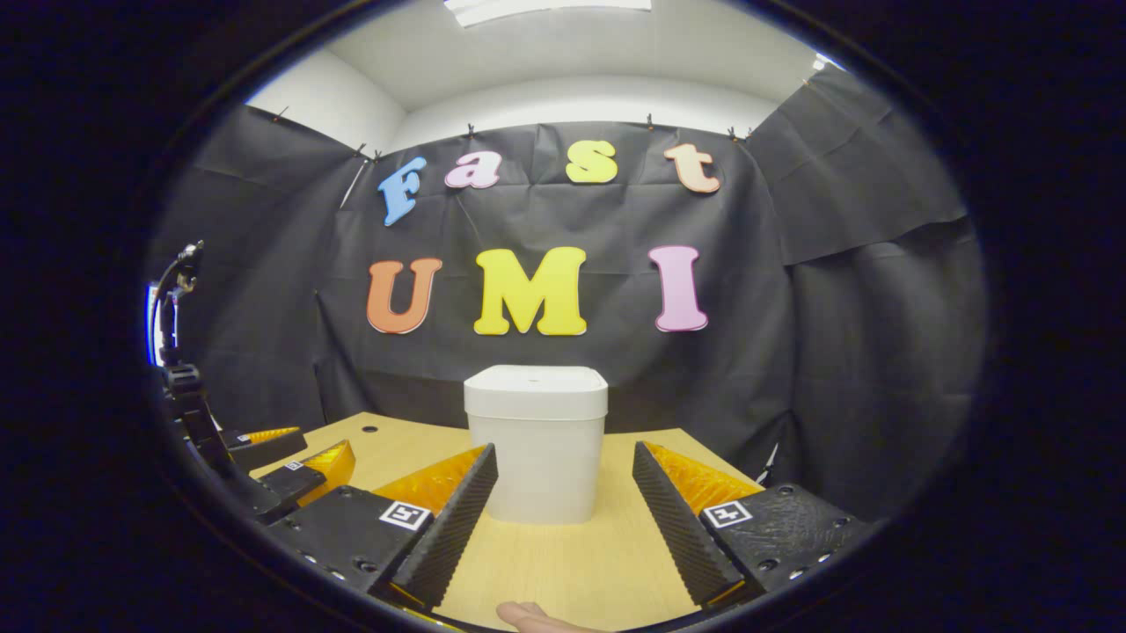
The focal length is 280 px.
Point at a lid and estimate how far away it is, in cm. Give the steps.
Location: (525, 392)
Edge pixels: (464, 390), (606, 394)
Size in pixels = sqrt((606 - 464)**2 + (394 - 390)**2) = 142 px
Physical size ~ 18.6 cm
Depth = focal length * physical size / size in pixels = 280 * 18.6 / 142 = 36.7 cm
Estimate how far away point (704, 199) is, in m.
0.811
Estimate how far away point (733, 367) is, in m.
0.784
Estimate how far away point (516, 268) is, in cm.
86.6
